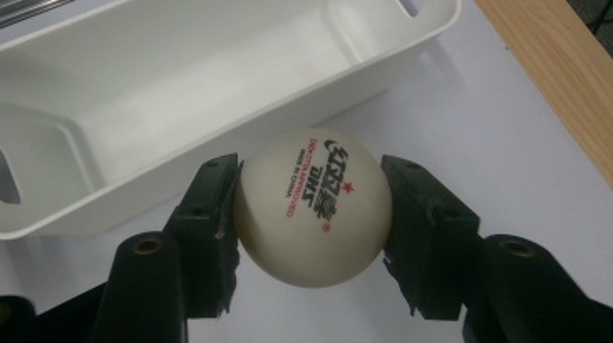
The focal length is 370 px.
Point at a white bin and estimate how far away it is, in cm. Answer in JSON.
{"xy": [151, 87], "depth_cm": 28.4}
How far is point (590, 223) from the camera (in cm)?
27.4
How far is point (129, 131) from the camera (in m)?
0.278
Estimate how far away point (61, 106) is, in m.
0.254
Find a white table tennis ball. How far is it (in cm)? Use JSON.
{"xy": [314, 193], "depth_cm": 8.4}
